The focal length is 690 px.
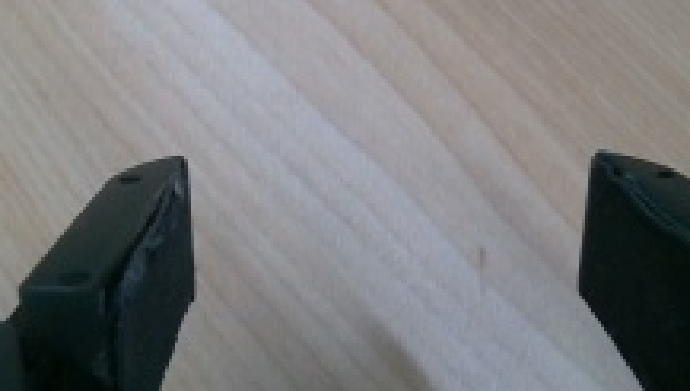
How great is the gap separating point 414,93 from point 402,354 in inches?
2.36

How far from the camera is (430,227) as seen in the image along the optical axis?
149 millimetres

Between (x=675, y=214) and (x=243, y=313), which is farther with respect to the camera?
(x=243, y=313)

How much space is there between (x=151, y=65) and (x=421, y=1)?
0.227ft

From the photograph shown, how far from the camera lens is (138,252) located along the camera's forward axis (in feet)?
0.24

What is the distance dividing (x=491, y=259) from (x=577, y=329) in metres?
0.02

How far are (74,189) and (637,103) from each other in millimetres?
135

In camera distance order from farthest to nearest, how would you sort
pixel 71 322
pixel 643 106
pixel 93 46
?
pixel 643 106, pixel 93 46, pixel 71 322

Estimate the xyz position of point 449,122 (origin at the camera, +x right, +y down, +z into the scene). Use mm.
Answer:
(24, -17, 160)

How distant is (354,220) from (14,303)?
0.07 meters

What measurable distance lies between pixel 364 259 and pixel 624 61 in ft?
0.30

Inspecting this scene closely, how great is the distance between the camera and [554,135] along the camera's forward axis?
165 mm

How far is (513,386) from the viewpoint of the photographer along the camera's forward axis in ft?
0.46

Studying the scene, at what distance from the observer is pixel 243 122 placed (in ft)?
0.49

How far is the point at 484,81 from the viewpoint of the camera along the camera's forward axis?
0.17 metres

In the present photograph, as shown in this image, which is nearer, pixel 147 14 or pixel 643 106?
pixel 147 14

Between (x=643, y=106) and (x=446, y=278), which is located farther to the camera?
(x=643, y=106)

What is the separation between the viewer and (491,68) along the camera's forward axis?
0.17m

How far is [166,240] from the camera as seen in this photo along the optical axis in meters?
0.09

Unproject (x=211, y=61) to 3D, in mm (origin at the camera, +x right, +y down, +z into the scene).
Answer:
(-30, -30, 153)

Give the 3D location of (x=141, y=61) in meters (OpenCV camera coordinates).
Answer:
(-0.045, -0.029, 0.149)

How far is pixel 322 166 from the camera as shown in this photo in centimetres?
14.9

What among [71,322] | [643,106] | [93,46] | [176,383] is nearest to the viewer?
[71,322]
